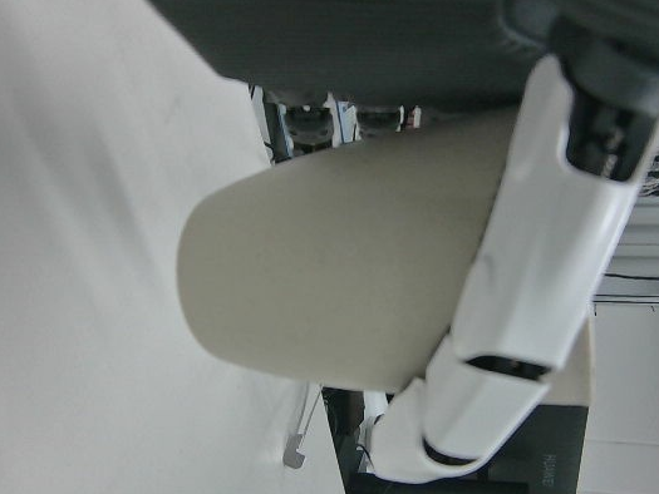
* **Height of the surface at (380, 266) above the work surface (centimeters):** 19.7
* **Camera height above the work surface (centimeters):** 22.7
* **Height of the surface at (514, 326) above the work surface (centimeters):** 22.7
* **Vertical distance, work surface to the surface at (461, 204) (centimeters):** 21.6
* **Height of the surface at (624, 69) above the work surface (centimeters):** 24.2
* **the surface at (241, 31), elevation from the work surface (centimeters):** 18.0
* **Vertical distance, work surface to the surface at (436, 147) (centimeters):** 20.9
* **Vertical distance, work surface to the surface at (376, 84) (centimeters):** 20.0
